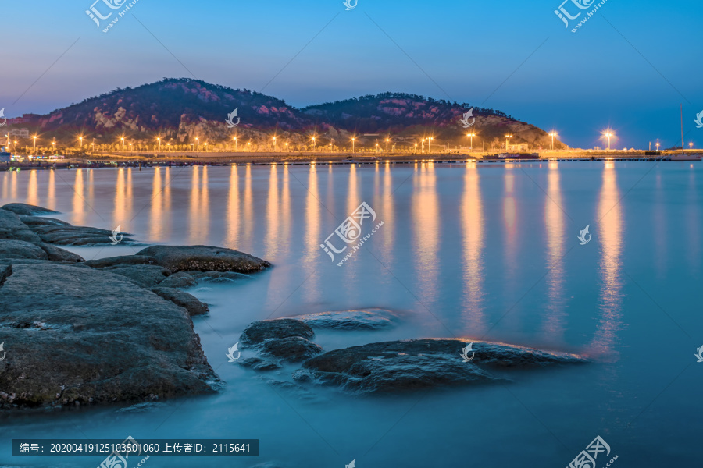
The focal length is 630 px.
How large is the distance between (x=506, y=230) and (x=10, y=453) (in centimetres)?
1872

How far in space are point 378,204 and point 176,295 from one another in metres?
25.5

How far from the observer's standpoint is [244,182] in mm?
62094

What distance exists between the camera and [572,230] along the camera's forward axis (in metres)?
22.1

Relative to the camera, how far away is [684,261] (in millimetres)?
15570

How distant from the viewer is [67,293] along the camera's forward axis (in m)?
8.30

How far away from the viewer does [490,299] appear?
11.4 metres

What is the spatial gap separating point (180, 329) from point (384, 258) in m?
9.11

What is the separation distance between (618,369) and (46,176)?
76.7 metres

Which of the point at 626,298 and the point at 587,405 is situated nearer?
the point at 587,405

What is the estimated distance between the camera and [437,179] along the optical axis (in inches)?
2640

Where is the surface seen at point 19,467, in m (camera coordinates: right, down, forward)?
(-2.75, 1.94, 5.20)

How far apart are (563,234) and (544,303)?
1068 centimetres

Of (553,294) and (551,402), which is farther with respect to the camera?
(553,294)

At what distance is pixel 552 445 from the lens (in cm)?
579

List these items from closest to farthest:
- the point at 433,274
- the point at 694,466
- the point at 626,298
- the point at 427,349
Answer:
the point at 694,466 → the point at 427,349 → the point at 626,298 → the point at 433,274

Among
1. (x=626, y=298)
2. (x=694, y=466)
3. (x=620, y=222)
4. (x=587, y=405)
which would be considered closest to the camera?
(x=694, y=466)

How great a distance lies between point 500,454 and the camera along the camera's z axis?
5.62 meters

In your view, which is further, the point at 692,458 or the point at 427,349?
the point at 427,349

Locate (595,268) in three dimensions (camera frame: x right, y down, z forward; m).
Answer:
(5.58, 0.79, 14.35)

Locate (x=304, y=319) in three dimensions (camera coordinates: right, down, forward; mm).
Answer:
(-733, 1328, 9742)

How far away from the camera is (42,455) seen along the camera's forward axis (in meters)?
5.45

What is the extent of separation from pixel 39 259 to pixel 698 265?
1455 centimetres
